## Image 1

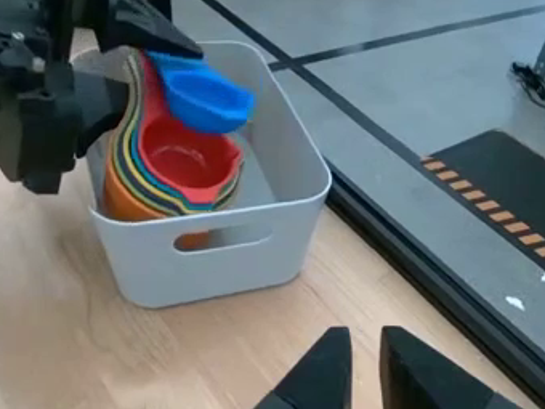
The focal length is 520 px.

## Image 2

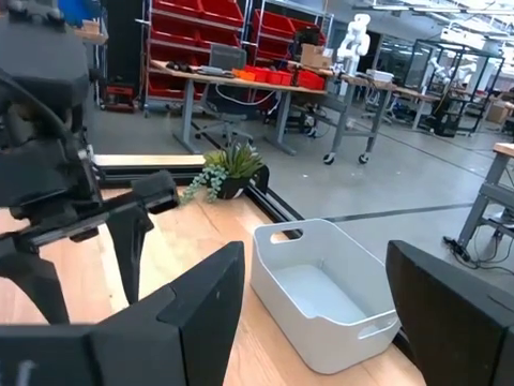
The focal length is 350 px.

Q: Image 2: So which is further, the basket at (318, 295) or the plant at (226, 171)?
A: the plant
